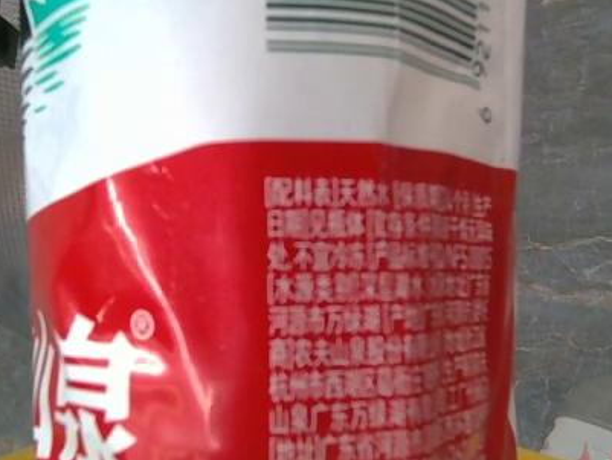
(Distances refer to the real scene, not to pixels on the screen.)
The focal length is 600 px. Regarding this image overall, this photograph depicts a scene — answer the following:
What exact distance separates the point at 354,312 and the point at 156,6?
0.096 feet

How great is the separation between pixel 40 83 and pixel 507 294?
0.050 metres

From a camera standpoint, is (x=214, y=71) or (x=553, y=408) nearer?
(x=214, y=71)

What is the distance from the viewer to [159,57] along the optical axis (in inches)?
1.84

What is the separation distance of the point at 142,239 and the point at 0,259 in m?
0.356

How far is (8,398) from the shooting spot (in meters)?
0.462

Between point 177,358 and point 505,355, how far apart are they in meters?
0.035

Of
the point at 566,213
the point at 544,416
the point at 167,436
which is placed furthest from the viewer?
the point at 566,213

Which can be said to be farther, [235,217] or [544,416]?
[544,416]

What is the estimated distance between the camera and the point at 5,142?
319 millimetres

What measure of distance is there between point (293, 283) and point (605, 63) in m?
0.440

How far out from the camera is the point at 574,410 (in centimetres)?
22.3

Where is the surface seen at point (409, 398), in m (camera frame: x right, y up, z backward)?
(0.009, -0.014, -0.051)

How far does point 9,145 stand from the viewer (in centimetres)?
32.1

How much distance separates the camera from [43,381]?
0.176ft

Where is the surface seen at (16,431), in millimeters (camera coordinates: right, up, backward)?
(-215, -149, -432)

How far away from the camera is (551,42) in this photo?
1.499 ft

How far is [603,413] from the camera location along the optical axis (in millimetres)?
215

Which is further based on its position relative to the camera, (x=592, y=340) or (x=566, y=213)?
(x=566, y=213)

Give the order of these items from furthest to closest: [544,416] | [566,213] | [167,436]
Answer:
1. [566,213]
2. [544,416]
3. [167,436]

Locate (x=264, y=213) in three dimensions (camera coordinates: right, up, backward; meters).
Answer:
(-0.003, 0.001, -0.047)

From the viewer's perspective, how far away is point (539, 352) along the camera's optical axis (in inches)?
11.98

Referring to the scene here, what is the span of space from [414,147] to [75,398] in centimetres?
3.6
